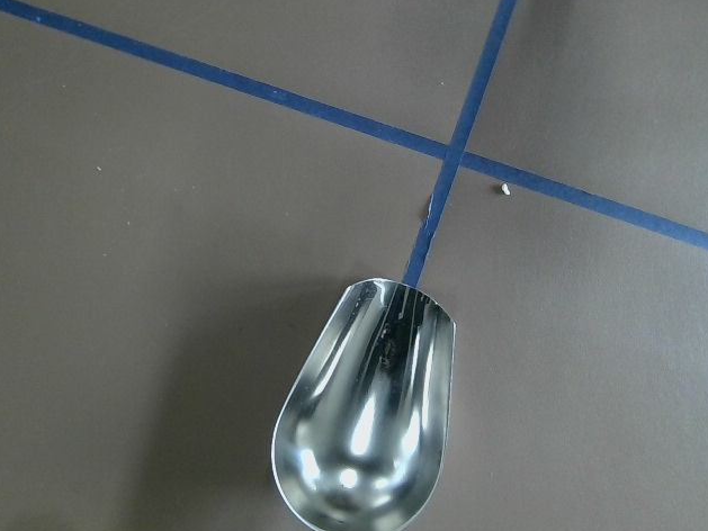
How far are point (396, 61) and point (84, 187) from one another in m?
0.22

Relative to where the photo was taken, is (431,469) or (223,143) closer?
(431,469)

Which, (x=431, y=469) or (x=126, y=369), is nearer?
(x=431, y=469)

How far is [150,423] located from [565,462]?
269 millimetres

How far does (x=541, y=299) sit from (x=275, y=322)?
173mm

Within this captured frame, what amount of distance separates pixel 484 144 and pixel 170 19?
22.2 cm

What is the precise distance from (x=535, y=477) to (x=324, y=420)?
144 mm

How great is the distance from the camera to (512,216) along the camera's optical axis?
1.105 feet

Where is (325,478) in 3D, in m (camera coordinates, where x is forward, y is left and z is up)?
(0.307, 0.017, -0.126)

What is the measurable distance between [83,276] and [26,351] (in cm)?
6.2

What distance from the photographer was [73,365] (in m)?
0.34

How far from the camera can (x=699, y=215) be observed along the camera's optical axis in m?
0.34

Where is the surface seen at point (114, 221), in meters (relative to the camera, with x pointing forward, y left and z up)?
(0.341, 0.157, 0.029)

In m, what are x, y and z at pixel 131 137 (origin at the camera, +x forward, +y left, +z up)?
(0.341, 0.146, 0.084)

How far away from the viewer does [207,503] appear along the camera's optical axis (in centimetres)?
33.7

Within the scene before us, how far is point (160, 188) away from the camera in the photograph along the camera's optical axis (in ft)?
1.12

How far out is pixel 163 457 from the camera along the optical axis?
1.108 feet

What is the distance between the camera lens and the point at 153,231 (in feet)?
1.12

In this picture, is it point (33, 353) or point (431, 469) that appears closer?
point (431, 469)

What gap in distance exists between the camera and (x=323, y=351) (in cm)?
30.9

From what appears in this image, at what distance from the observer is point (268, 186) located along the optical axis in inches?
13.36
